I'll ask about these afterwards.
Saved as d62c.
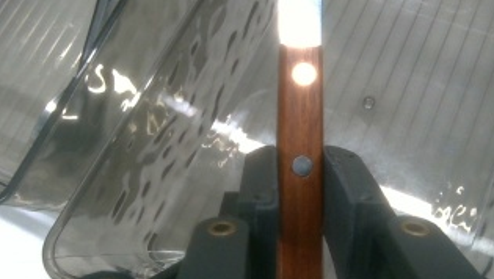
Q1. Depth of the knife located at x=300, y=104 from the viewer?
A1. 8.4 cm

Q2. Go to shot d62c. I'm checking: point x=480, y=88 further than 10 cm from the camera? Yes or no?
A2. Yes

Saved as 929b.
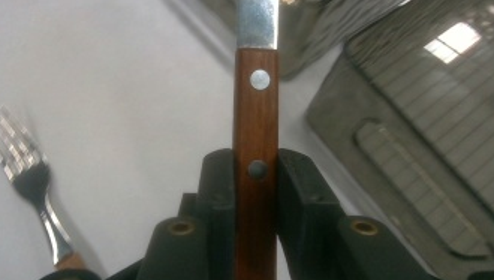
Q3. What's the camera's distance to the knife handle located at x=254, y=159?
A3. 8.6 cm

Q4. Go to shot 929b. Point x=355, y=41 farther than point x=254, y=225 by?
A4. 7.8 cm

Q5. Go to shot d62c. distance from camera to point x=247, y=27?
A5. 17.9 cm

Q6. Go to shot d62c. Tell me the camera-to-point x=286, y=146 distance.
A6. 8.5 cm

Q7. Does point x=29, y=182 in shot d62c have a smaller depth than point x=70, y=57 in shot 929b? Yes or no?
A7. Yes

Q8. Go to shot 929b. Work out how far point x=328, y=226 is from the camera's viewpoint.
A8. 7.0 cm

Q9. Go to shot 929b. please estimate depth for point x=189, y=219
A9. 6.7 cm

